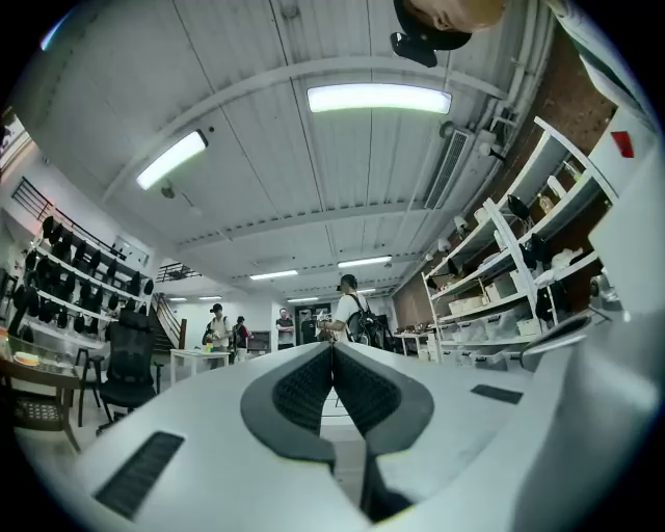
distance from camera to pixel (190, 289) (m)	4.4
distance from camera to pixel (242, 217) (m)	2.5
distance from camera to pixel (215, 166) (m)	1.5
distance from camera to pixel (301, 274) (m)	4.5
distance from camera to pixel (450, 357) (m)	2.0
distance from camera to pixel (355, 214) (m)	2.4
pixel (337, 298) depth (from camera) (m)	5.8
